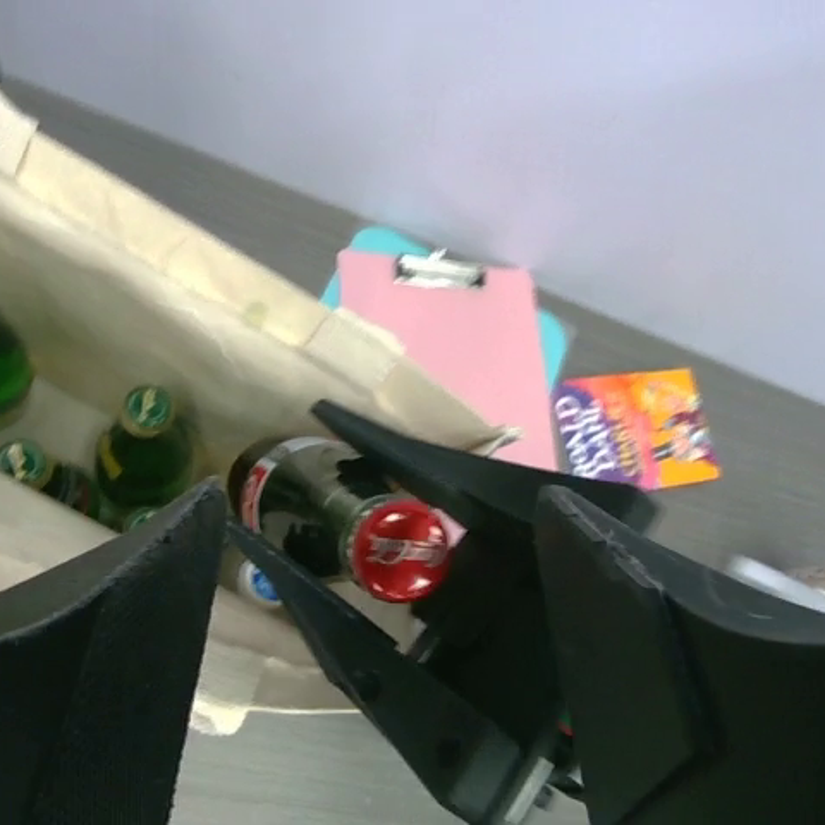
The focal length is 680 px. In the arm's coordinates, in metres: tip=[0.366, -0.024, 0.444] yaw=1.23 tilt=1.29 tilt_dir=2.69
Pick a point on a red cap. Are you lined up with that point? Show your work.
Red cap: at (397, 545)
Where the gripper would land if lowered vertically: (302, 560)
Error right in the picture ≈ 0.016 m
Error up in the picture ≈ -0.003 m
Picture right, in the arm's axes = (cos(yaw), sin(yaw)) = (cos(1.23), sin(1.23)) = (0.334, 0.942)
Picture up, in the arm's axes = (-sin(yaw), cos(yaw)) = (-0.942, 0.334)
Move = error right · picture right + error up · picture up = 0.016 · (0.334, 0.942) + (-0.003) · (-0.942, 0.334) = (0.008, 0.014) m
Target = tip + move = (0.366, -0.024) + (0.008, 0.014) = (0.374, -0.010) m
Length of the move = √(0.008² + 0.014²) = 0.016 m
Lined up (within 0.02 m)? 0.016 < 0.02, so yes
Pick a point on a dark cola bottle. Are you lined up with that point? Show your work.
Dark cola bottle: at (306, 490)
Where the gripper would land if lowered vertically: (302, 560)
Error right in the picture ≈ 0.001 m
Error up in the picture ≈ 0.024 m
Picture right, in the arm's axes = (cos(yaw), sin(yaw)) = (cos(1.23), sin(1.23)) = (0.334, 0.942)
Picture up, in the arm's axes = (-sin(yaw), cos(yaw)) = (-0.942, 0.334)
Move = error right · picture right + error up · picture up = 0.001 · (0.334, 0.942) + 0.024 · (-0.942, 0.334) = (-0.022, 0.009) m
Target = tip + move = (0.366, -0.024) + (-0.022, 0.009) = (0.344, -0.015) m
Length of the move = √((-0.022)² + 0.009²) = 0.024 m
Lined up (within 0.02 m)? 0.024 ≥ 0.02, so no
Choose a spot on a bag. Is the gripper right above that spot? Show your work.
Bag: at (119, 296)
Where the gripper would land if lowered vertically: (302, 560)
Error right in the picture ≈ -0.076 m
Error up in the picture ≈ 0.145 m
Picture right, in the arm's axes = (cos(yaw), sin(yaw)) = (cos(1.23), sin(1.23)) = (0.334, 0.942)
Picture up, in the arm's axes = (-sin(yaw), cos(yaw)) = (-0.942, 0.334)
Move = error right · picture right + error up · picture up = -0.076 · (0.334, 0.942) + 0.145 · (-0.942, 0.334) = (-0.162, -0.023) m
Target = tip + move = (0.366, -0.024) + (-0.162, -0.023) = (0.204, -0.047) m
Length of the move = √((-0.162)² + (-0.023)²) = 0.164 m
Lined up (within 0.02 m)? 0.164 ≥ 0.02, so no
